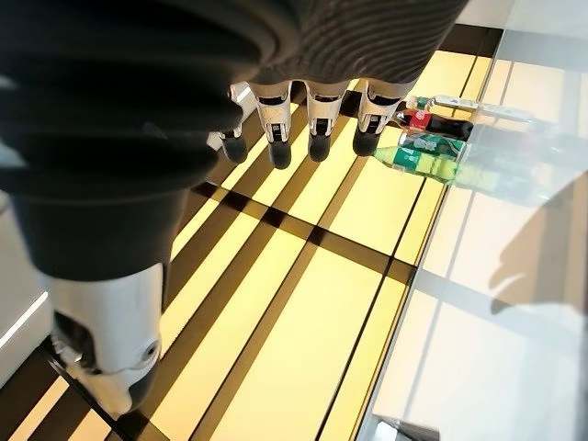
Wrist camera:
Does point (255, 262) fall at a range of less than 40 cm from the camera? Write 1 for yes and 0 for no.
0
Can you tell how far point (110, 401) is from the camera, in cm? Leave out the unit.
7.7
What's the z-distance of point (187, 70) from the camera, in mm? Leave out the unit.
54
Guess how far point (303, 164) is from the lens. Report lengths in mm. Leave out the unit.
924
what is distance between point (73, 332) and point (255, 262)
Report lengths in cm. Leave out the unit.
71.2
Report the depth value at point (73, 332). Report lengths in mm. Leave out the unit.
67
